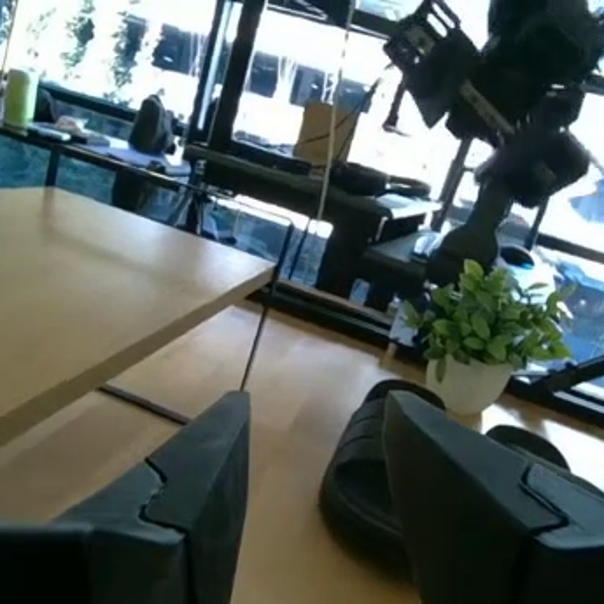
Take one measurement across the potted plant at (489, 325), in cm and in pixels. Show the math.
True size ~ 14.8 cm
Edge pixels: (427, 365), (546, 290)
Size in the image = sqrt((546 - 427)**2 + (365 - 290)**2) = 141 px
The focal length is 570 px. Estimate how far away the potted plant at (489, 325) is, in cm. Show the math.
Distance = focal length * true size / size in the image = 570 * 14.8 / 141 = 59.8 cm
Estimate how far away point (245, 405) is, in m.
0.097
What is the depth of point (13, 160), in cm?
299.7
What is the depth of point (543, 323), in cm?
58.4
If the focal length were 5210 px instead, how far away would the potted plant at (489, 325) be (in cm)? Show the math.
Distance = focal length * true size / size in the image = 5210 * 14.8 / 141 = 546.9 cm
